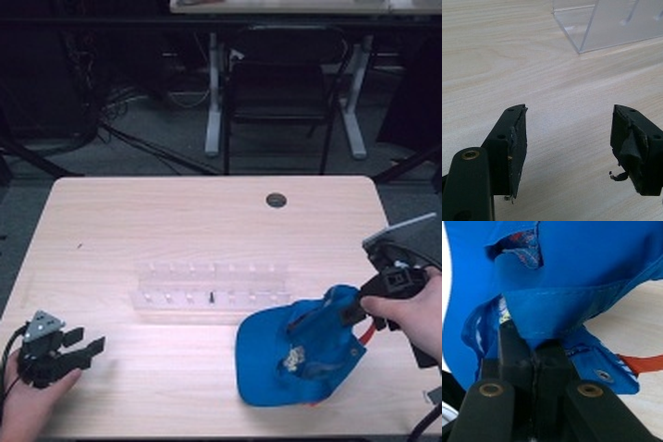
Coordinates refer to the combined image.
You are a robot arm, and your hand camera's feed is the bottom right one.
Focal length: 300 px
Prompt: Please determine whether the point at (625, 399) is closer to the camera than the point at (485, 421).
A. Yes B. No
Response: B

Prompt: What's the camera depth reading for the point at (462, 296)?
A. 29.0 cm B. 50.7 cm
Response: A

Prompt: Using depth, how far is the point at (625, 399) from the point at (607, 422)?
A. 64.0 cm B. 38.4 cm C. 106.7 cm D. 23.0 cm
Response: D

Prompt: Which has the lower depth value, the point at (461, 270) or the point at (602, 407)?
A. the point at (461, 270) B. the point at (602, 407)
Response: B

